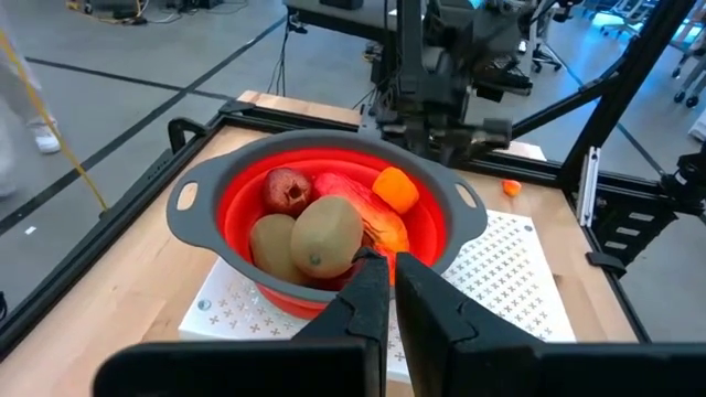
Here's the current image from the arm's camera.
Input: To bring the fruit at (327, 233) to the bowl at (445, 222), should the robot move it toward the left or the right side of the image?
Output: right
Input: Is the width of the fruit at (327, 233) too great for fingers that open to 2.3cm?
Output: Yep.
